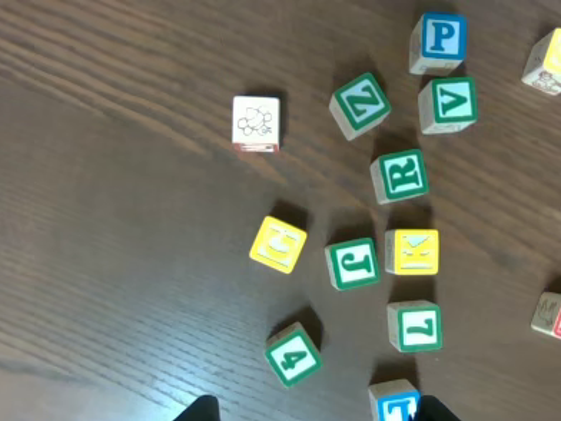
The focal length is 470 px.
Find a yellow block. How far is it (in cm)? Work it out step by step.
Location: (275, 248)
Edge pixels: (256, 235), (299, 254)
Span in pixels = sqrt((299 - 256)^2 + (254 - 235)^2) = 47 px
Actual span ≈ 3.1 cm
Distance = focal length * actual span / span in pixels = 470 * 3.1 / 47 = 31.0 cm
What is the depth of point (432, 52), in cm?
30.8
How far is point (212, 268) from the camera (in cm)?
33.3
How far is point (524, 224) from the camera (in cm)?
34.8
